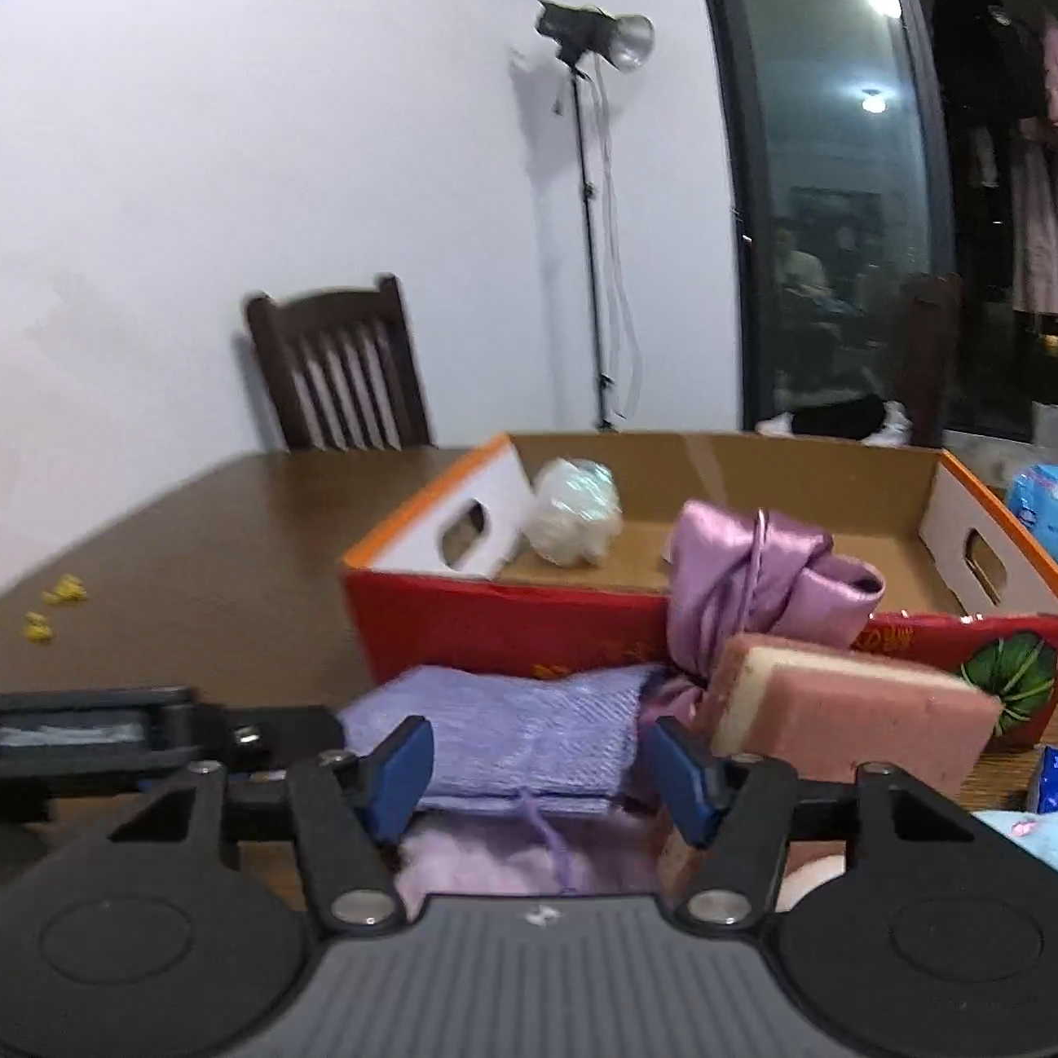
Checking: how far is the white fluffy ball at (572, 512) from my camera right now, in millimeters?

Roughly 362 millimeters

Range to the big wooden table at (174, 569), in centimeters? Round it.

Roughly 47 centimeters

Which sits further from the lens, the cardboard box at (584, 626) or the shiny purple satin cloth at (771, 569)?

The cardboard box

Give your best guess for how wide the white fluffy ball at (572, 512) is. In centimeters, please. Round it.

Roughly 6 centimeters

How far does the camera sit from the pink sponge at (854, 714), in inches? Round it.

Roughly 5 inches

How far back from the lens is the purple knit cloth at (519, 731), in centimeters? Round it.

Roughly 18 centimeters

